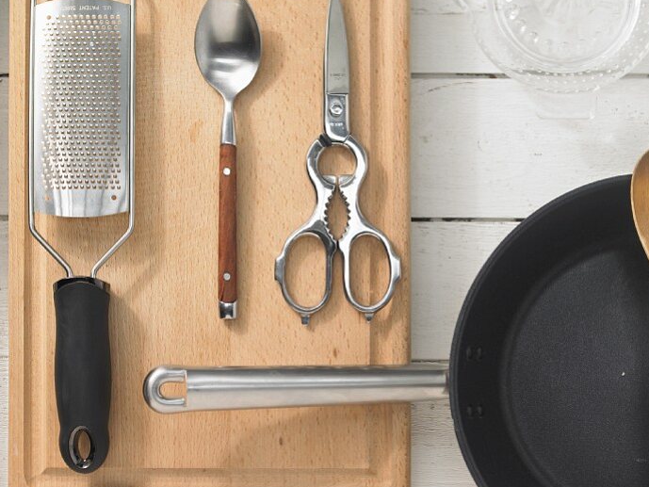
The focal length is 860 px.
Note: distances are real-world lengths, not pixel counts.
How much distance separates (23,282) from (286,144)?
23 centimetres

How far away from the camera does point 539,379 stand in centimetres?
66

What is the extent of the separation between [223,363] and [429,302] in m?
0.17

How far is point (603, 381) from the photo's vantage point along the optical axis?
653mm

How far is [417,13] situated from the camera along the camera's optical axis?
2.23ft

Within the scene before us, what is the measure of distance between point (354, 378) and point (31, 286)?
0.27 metres

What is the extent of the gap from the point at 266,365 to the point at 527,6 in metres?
0.35

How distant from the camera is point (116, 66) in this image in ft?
2.12

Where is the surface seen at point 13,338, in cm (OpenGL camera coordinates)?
(-24, -7, -67)

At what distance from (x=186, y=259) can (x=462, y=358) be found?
22 cm

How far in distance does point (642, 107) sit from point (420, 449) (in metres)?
0.32

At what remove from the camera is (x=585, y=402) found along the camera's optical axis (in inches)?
25.8

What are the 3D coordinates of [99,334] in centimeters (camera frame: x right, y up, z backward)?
(-17, -7, -64)

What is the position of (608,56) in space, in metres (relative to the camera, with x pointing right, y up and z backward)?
(0.22, 0.14, -0.65)

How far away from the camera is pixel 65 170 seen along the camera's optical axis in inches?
25.5

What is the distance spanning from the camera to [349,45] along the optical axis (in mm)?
660

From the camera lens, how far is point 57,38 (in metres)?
0.65

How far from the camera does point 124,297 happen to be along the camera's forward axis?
26.4 inches
